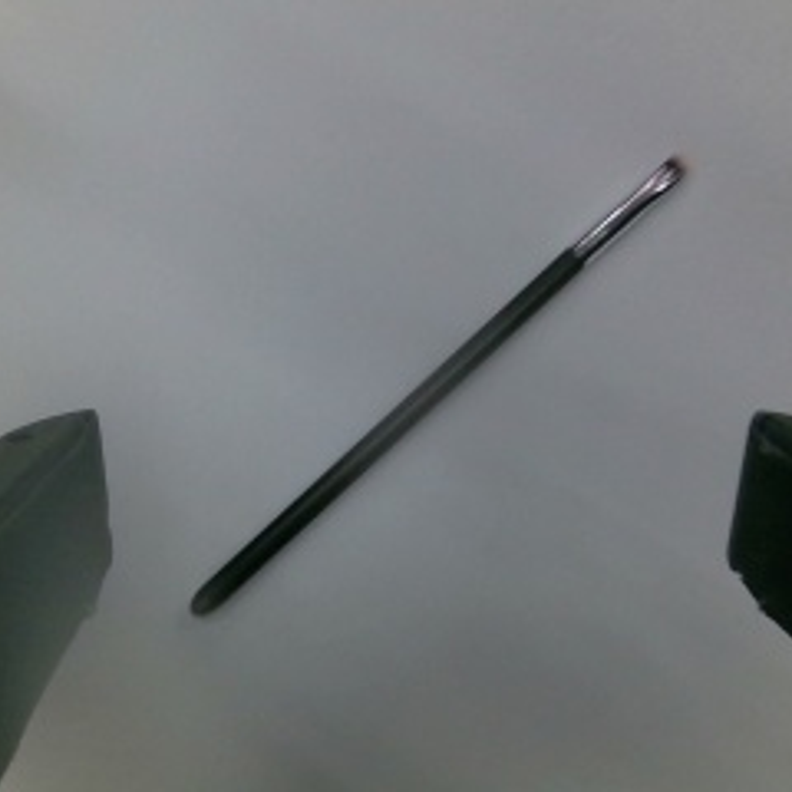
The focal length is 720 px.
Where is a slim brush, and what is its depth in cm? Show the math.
Location: (433, 387)
Edge pixels: (193, 612), (680, 161)
Span in pixels = √((680 − 193)² + (612 − 161)²) = 664 px
True span ≈ 15.1 cm
Depth = focal length × true span ÷ span in pixels = 720 × 15.1 ÷ 664 = 16.4 cm
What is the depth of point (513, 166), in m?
0.17
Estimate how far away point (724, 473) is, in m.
0.16
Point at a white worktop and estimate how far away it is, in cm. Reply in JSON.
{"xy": [153, 150], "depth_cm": 17.2}
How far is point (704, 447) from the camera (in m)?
0.16
